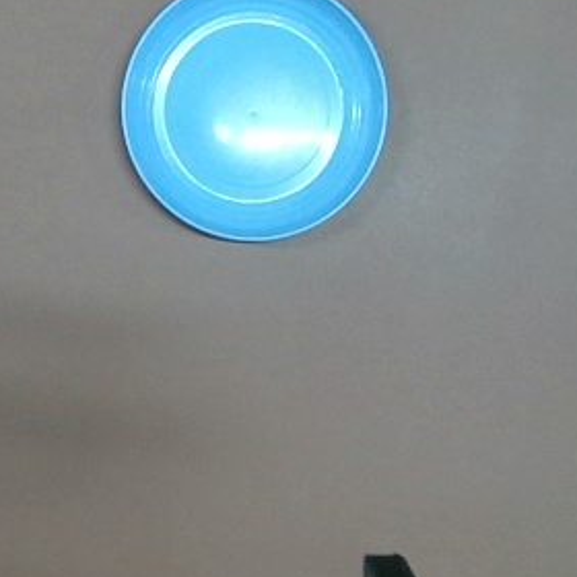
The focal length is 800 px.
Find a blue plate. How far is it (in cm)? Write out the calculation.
Position in the image: (254, 79)
Edges: (122, 107), (386, 107)
Size in the image = 386 - 122 = 264 px
True size: about 19.6 cm
Depth = focal length * true size / size in the image = 800 * 19.6 / 264 = 59.4 cm
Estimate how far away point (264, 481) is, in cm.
63.4
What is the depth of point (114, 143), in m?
0.62
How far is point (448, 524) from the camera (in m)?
0.63
